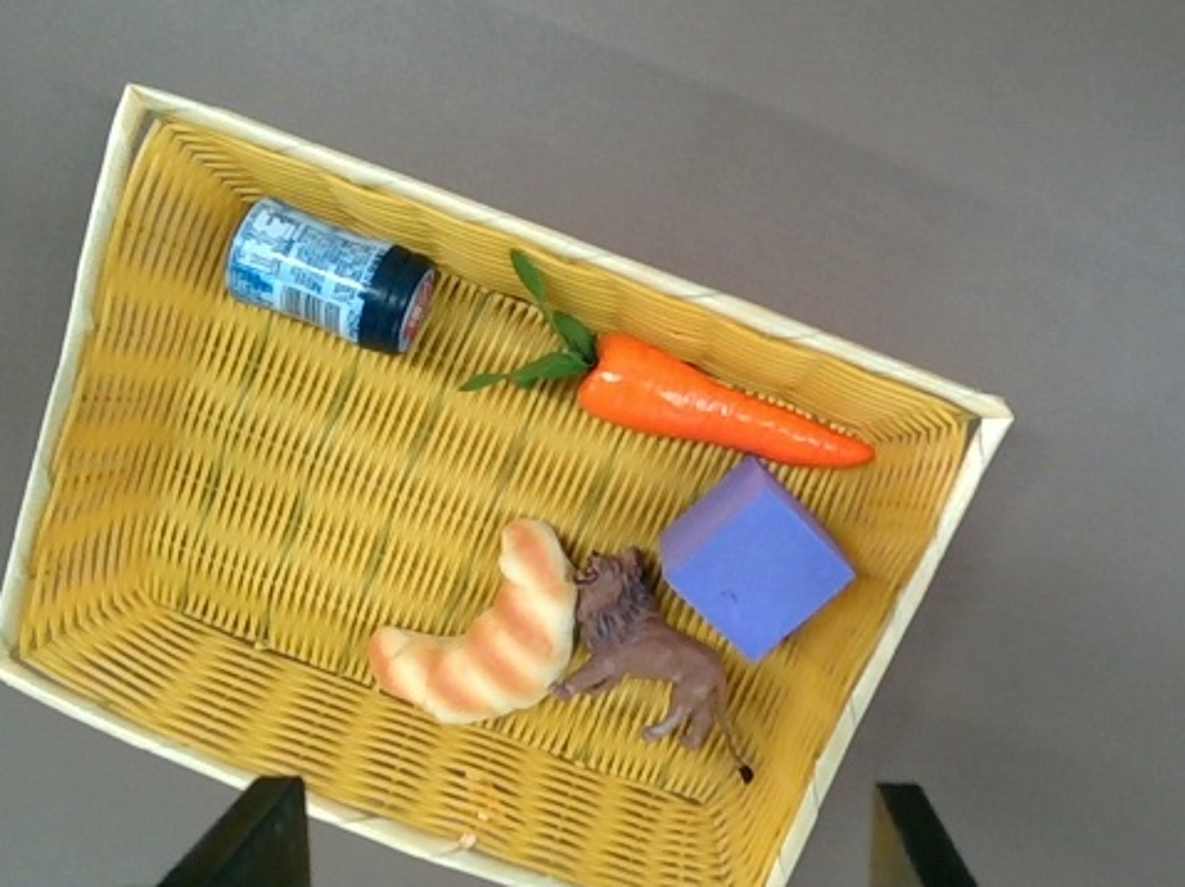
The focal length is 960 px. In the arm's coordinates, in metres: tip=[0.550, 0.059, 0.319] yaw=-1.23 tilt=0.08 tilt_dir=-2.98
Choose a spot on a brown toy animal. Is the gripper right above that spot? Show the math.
Brown toy animal: at (625, 635)
Spot straight below the gripper: (643, 451)
Gap right in the picture ≈ -0.010 m
Gap up in the picture ≈ -0.085 m
Picture right, in the arm's axes = (cos(yaw), sin(yaw)) = (cos(-1.23), sin(-1.23)) = (0.334, -0.942)
Picture up, in the arm's axes = (-sin(yaw), cos(yaw)) = (0.942, 0.334)
Move = gap right × picture right + gap up × picture up = -0.010 × (0.334, -0.942) + (-0.085) × (0.942, 0.334) = (-0.083, -0.019) m
Target = tip + move = (0.550, 0.059) + (-0.083, -0.019) = (0.467, 0.040) m
Distance to move = √((-0.083)² + (-0.019)²) = 0.085 m
Lined up (within 0.02 m)? 0.085 ≥ 0.02, so no
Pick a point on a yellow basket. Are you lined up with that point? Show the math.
Yellow basket: at (256, 489)
Spot straight below the gripper: (643, 451)
Gap right in the picture ≈ -0.196 m
Gap up in the picture ≈ -0.017 m
Picture right, in the arm's axes = (cos(yaw), sin(yaw)) = (cos(-1.23), sin(-1.23)) = (0.334, -0.942)
Picture up, in the arm's axes = (-sin(yaw), cos(yaw)) = (0.942, 0.334)
Move = gap right × picture right + gap up × picture up = -0.196 × (0.334, -0.942) + (-0.017) × (0.942, 0.334) = (-0.081, 0.179) m
Target = tip + move = (0.550, 0.059) + (-0.081, 0.179) = (0.469, 0.238) m
Distance to move = √((-0.081)² + 0.179²) = 0.196 m
Lined up (within 0.02 m)? 0.196 ≥ 0.02, so no
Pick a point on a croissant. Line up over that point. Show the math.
Croissant: at (489, 672)
Spot straight below the gripper: (643, 451)
Gap right in the picture ≈ -0.076 m
Gap up in the picture ≈ -0.101 m
Picture right, in the arm's axes = (cos(yaw), sin(yaw)) = (cos(-1.23), sin(-1.23)) = (0.334, -0.942)
Picture up, in the arm's axes = (-sin(yaw), cos(yaw)) = (0.942, 0.334)
Move = gap right × picture right + gap up × picture up = -0.076 × (0.334, -0.942) + (-0.101) × (0.942, 0.334) = (-0.121, 0.038) m
Target = tip + move = (0.550, 0.059) + (-0.121, 0.038) = (0.429, 0.097) m
Distance to move = √((-0.121)² + 0.038²) = 0.127 m
Lined up already (within 0.02 m)? 0.127 ≥ 0.02, so no
